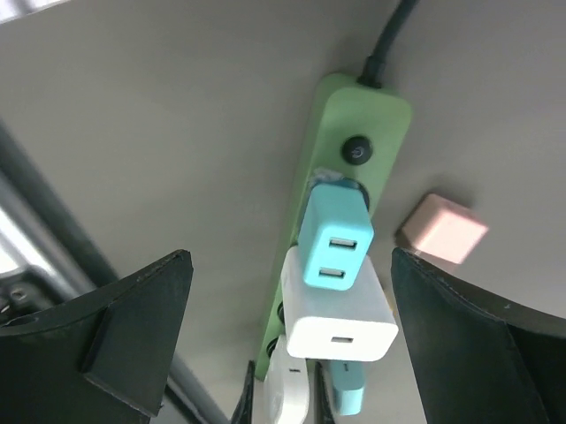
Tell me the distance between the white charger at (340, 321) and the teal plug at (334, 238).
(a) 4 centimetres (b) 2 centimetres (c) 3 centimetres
(a)
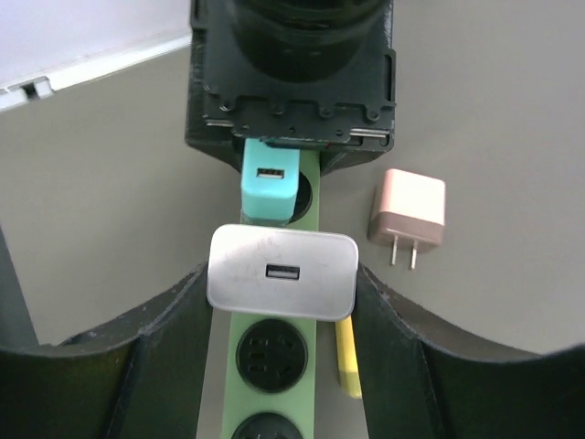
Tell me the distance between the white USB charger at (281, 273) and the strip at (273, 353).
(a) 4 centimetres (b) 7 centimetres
(b)
